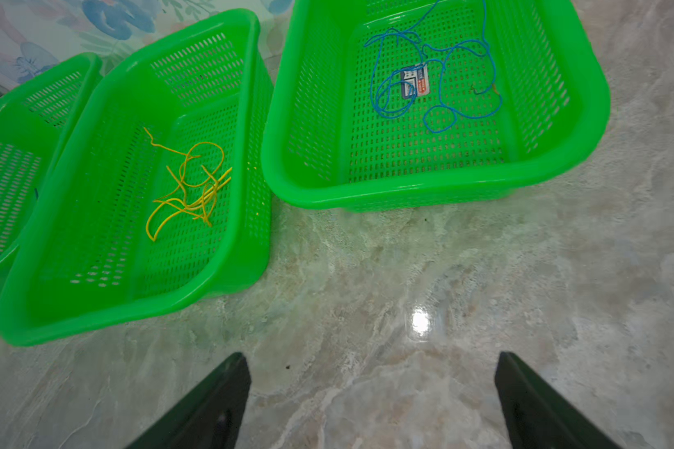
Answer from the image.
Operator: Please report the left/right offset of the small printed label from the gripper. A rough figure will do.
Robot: Right 2 inches
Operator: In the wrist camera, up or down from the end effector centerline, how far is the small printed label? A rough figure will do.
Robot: Up 3 inches
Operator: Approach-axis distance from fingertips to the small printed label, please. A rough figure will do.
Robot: 13 inches
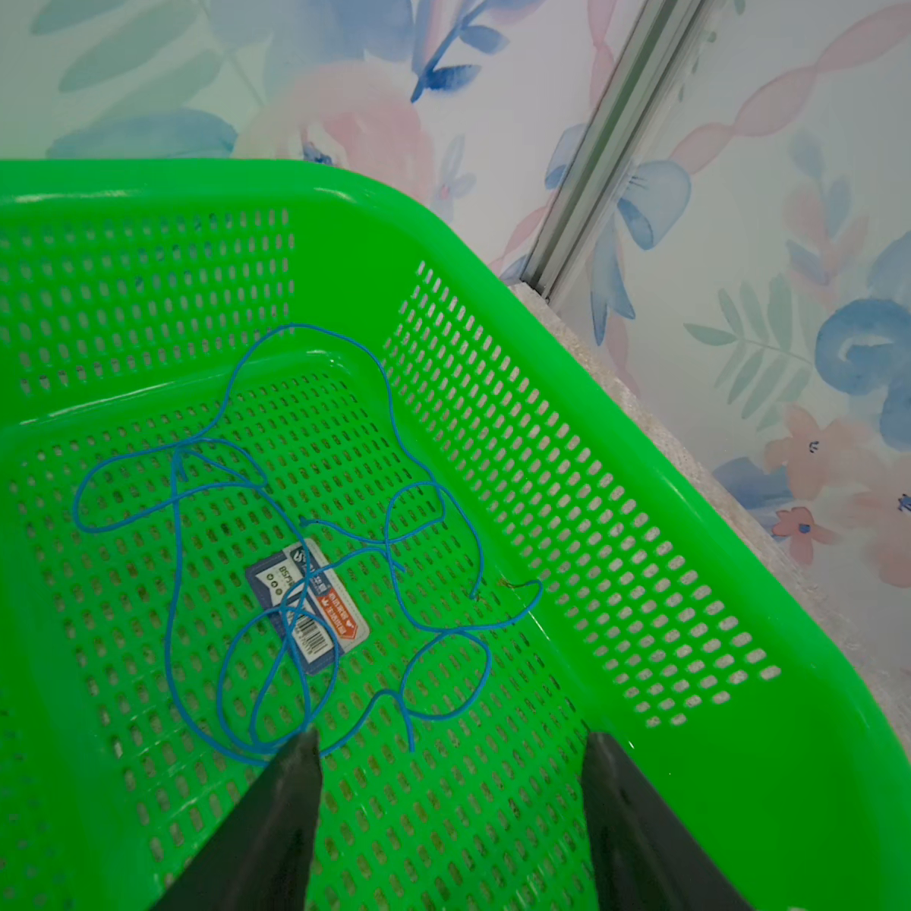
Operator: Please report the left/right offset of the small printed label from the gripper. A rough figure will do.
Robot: Left 3 inches
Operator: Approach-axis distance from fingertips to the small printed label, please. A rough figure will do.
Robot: 5 inches
